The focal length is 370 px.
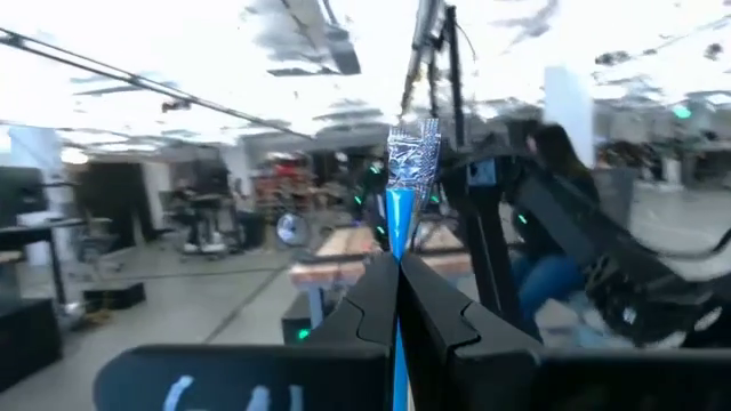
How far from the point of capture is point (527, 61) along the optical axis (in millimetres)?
3925

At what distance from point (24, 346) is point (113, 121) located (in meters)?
2.75

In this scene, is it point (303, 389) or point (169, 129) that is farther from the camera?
point (169, 129)

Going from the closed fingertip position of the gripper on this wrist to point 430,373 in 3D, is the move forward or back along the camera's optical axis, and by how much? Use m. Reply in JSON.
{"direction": "back", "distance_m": 0.037}

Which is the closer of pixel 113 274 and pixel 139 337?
pixel 139 337

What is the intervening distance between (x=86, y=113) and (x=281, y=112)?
7.052 ft

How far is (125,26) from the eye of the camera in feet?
9.79

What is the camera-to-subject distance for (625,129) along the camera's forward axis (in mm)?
4472

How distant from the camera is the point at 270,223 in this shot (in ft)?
16.78

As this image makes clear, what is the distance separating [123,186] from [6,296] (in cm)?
207.5

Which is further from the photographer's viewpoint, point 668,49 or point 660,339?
point 668,49

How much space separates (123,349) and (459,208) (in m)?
3.19

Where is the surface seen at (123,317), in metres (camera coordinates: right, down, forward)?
(-2.265, 1.014, 3.389)

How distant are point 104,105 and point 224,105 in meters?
1.24

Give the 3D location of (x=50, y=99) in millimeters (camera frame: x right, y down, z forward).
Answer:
(-3231, -1104, 3717)

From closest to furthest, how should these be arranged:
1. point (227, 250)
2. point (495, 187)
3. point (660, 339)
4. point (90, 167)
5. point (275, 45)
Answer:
point (660, 339), point (495, 187), point (275, 45), point (90, 167), point (227, 250)

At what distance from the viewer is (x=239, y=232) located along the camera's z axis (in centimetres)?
512.3

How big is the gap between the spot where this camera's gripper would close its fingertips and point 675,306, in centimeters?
31.7

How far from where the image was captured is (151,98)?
13.418 feet

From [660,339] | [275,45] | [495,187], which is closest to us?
[660,339]

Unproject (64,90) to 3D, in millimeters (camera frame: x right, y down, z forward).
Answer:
(-3036, -1175, 3650)

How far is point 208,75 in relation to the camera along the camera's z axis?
380.8 centimetres

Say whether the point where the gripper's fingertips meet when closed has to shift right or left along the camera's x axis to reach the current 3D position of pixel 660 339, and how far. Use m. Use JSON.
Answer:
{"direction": "right", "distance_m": 0.237}

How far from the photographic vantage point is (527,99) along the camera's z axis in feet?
13.88

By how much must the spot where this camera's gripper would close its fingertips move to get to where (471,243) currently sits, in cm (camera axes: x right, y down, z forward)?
(12.8, 2.8, 38.8)

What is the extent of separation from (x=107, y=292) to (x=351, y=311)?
4458mm

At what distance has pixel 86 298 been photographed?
11.790 ft
